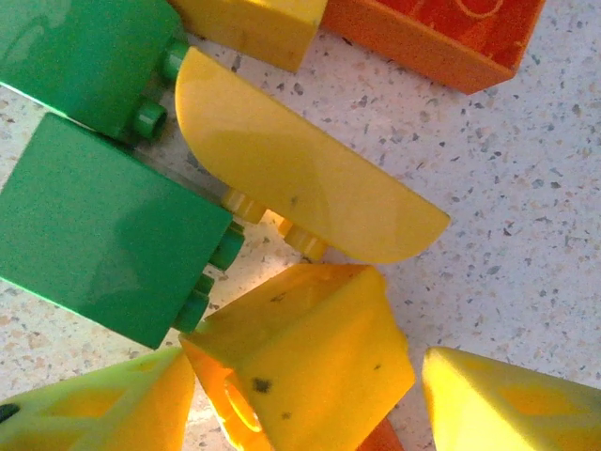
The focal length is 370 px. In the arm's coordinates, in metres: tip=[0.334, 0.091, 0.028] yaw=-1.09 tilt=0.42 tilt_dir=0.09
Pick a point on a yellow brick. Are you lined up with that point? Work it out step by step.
Yellow brick: at (301, 364)
Spot straight below the gripper: (307, 365)
Error right in the image ≈ -0.005 m
Error up in the image ≈ 0.009 m
Image right, in the arm's axes = (cos(yaw), sin(yaw)) = (cos(-1.09), sin(-1.09)) = (0.462, -0.887)
Image up, in the arm's axes = (-sin(yaw), cos(yaw)) = (0.887, 0.462)
Move = error right × image right + error up × image up = -0.005 × (0.462, -0.887) + 0.009 × (0.887, 0.462) = (0.006, 0.009) m
Goal = tip + move = (0.334, 0.091) + (0.006, 0.009) = (0.340, 0.100) m
Length of the move = √(0.006² + 0.009²) = 0.011 m
Lined up (within 0.02 m)? 0.011 < 0.02, so yes
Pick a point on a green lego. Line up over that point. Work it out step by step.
Green lego: at (105, 237)
Spot straight below the gripper: (307, 365)
Error right in the image ≈ -0.041 m
Error up in the image ≈ 0.035 m
Image right, in the arm's axes = (cos(yaw), sin(yaw)) = (cos(-1.09), sin(-1.09)) = (0.462, -0.887)
Image up, in the arm's axes = (-sin(yaw), cos(yaw)) = (0.887, 0.462)
Move = error right × image right + error up × image up = -0.041 × (0.462, -0.887) + 0.035 × (0.887, 0.462) = (0.012, 0.053) m
Goal = tip + move = (0.334, 0.091) + (0.012, 0.053) = (0.346, 0.144) m
Length of the move = √(0.012² + 0.053²) = 0.054 m
Lined up to begin with (within 0.02 m)? 0.054 ≥ 0.02, so no
